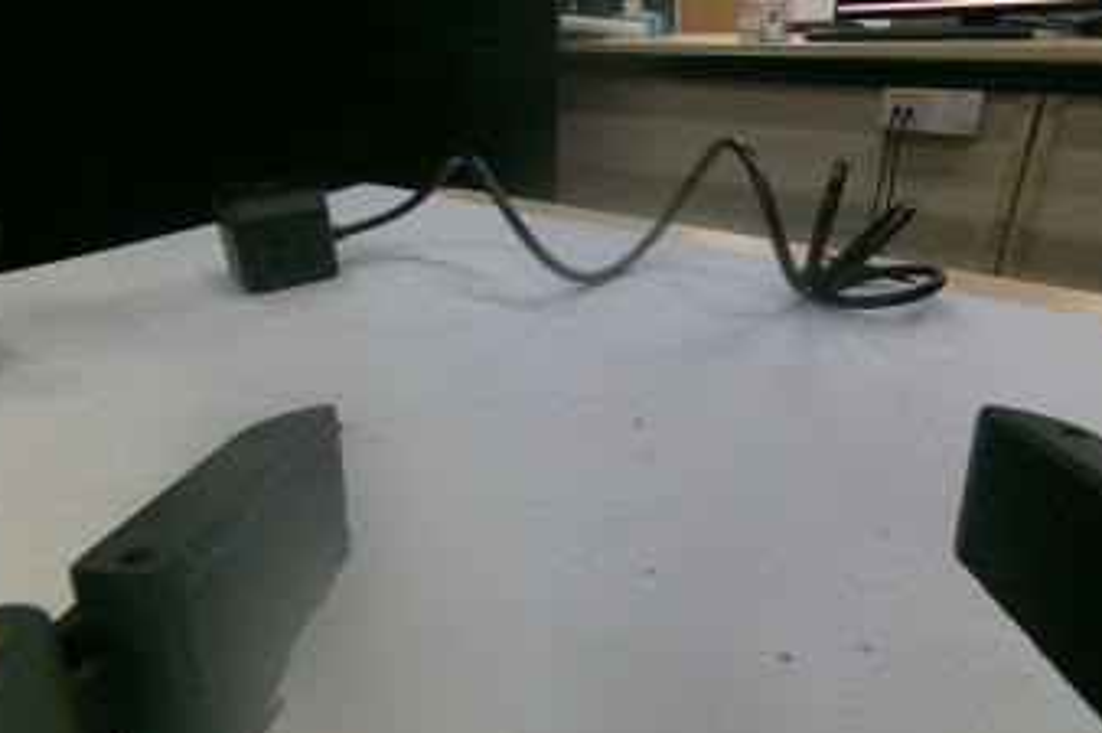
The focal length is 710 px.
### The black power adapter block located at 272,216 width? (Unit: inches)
2.4

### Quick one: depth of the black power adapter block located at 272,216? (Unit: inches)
16.6

